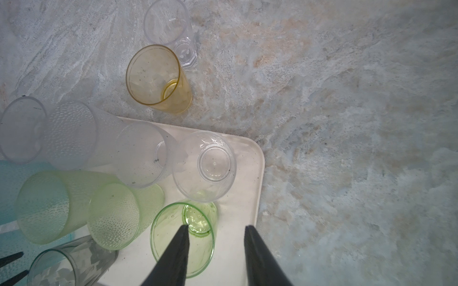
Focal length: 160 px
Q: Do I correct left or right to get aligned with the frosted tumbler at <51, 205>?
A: Left.
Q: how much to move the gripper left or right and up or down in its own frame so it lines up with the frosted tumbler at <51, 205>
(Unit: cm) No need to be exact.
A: Left 19 centimeters / down 5 centimeters.
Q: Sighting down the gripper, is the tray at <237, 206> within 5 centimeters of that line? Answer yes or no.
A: No.
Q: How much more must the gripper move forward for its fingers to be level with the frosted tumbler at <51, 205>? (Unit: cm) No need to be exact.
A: 7 centimeters.
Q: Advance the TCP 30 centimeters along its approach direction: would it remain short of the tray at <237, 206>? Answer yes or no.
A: No.
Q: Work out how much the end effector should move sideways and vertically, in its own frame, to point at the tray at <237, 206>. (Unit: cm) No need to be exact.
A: Right 3 centimeters / down 10 centimeters.
